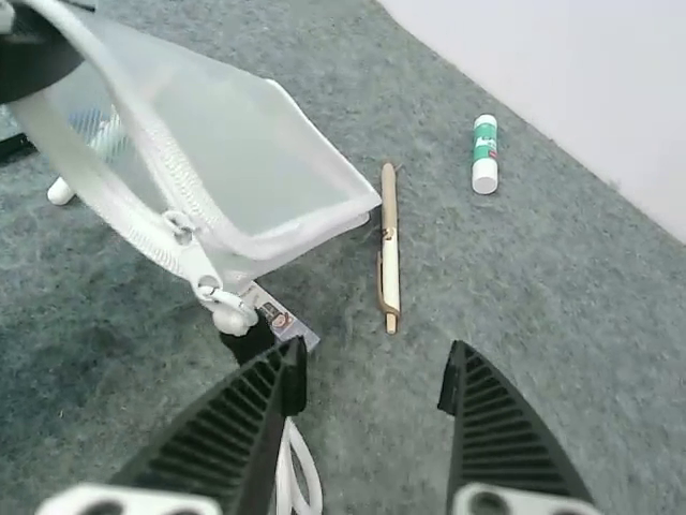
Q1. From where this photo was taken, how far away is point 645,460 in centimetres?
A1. 29.2

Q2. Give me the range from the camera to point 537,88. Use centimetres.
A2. 44.1

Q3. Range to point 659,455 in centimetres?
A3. 29.6

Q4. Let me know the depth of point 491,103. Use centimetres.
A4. 46.5

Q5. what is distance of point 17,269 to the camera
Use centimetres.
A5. 25.1

